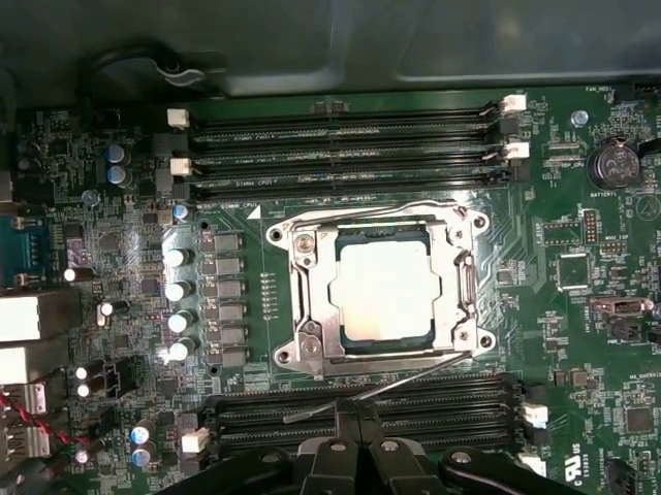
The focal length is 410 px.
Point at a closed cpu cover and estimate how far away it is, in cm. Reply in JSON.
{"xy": [321, 309], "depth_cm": 18.1}
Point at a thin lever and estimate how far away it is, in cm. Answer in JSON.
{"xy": [378, 390], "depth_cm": 18.6}
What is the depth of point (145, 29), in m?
0.135
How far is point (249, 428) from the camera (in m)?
0.182
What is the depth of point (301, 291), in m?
0.183
